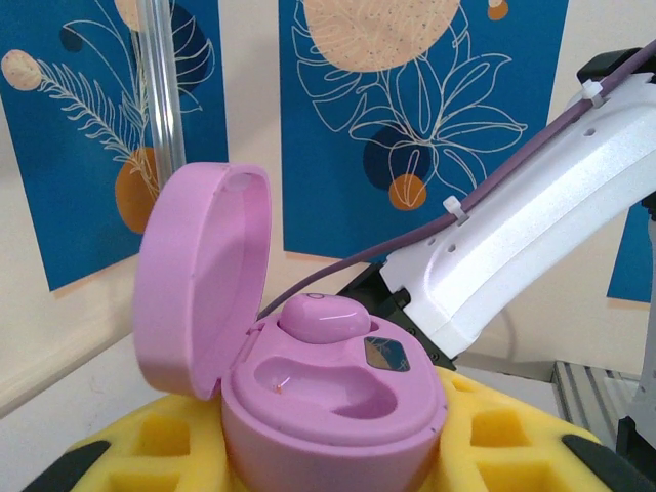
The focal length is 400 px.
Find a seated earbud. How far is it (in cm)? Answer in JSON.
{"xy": [315, 318], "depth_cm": 8.5}
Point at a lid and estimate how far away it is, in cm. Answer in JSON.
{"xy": [190, 292], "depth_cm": 5.2}
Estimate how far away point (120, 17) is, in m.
0.660
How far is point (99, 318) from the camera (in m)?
0.692
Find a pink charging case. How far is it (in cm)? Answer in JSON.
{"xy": [331, 394], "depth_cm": 7.2}
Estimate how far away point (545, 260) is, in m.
0.223
